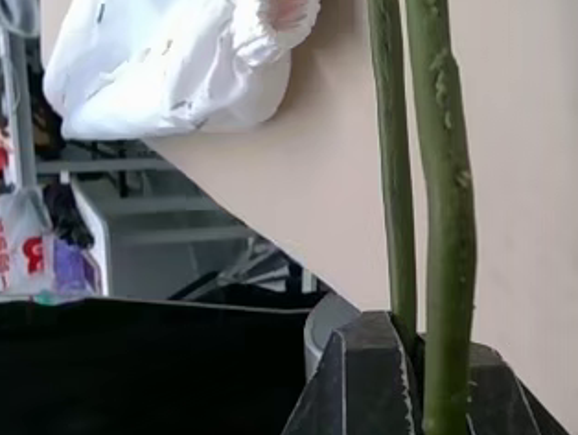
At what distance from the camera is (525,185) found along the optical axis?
0.134m

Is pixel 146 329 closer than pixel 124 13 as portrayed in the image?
No

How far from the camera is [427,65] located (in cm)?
6.5

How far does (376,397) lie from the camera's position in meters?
0.067

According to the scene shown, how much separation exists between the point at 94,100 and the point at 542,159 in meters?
0.203

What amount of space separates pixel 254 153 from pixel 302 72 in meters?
0.046

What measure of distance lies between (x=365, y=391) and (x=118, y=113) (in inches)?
8.28

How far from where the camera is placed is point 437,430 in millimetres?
64

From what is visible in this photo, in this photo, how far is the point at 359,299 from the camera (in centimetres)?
19.3

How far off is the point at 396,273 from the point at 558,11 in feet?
0.187

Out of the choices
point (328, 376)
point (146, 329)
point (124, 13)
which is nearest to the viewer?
point (328, 376)

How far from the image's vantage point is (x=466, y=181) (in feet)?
0.208

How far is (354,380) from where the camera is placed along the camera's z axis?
2.75 inches

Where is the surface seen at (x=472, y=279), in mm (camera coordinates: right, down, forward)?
(16, 6, 64)

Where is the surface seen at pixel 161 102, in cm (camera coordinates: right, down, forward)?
(-3.6, -3.3, 21.9)

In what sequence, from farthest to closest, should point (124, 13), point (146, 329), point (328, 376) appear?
point (146, 329) > point (124, 13) > point (328, 376)

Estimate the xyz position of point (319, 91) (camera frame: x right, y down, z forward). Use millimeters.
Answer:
(9, -35, 209)

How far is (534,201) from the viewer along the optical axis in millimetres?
133

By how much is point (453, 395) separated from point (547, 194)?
7.5cm

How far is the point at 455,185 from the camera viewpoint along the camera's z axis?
63 millimetres

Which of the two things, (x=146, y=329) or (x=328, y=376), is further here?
(x=146, y=329)
